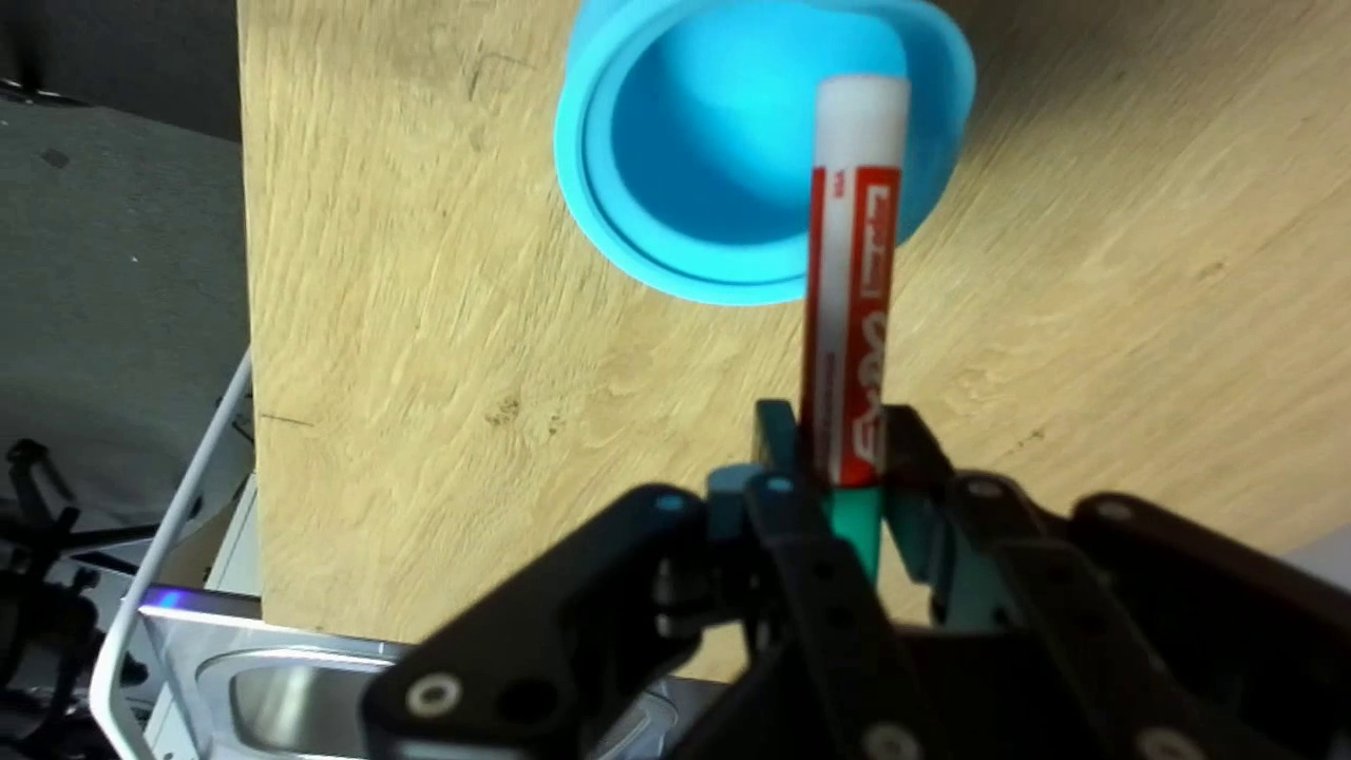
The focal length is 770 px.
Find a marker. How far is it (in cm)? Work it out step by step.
Pixel: (860, 101)
Opposite edges: (839, 487), (864, 75)
Apparent size = √((864 − 839)² + (487 − 75)²) = 413 px
True size ≈ 7.5 cm
Depth = focal length × true size ÷ apparent size = 770 × 7.5 ÷ 413 = 14.0 cm
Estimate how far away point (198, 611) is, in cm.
57.7
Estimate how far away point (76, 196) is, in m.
1.316
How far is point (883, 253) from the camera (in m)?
0.141
